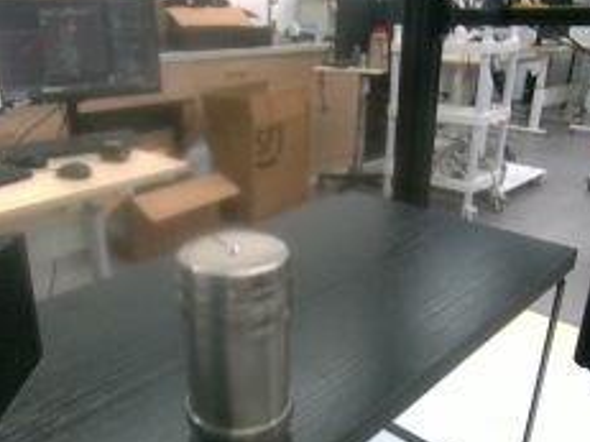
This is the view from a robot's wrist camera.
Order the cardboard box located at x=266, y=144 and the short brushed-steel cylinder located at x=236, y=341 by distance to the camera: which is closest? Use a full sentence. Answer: In the comparison between the cardboard box located at x=266, y=144 and the short brushed-steel cylinder located at x=236, y=341, the closer to the camera is the short brushed-steel cylinder.
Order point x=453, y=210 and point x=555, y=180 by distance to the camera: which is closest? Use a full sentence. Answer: In the comparison between point x=453, y=210 and point x=555, y=180, the closer to the camera is point x=453, y=210.
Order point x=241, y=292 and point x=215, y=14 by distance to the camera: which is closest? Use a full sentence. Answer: In the comparison between point x=241, y=292 and point x=215, y=14, the closer to the camera is point x=241, y=292.
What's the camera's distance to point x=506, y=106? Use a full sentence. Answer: Looking through the camera, point x=506, y=106 is about 3.08 meters away.
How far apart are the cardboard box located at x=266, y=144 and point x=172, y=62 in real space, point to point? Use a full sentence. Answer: The cardboard box located at x=266, y=144 and point x=172, y=62 sit about 0.61 meters from each other.
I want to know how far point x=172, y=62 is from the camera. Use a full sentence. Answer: The distance from the camera to point x=172, y=62 is 2.69 meters.
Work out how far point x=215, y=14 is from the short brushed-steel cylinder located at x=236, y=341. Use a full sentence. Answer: Taking depth into account, point x=215, y=14 and the short brushed-steel cylinder located at x=236, y=341 are 2.97 meters apart.
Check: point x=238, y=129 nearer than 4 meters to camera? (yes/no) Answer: Yes
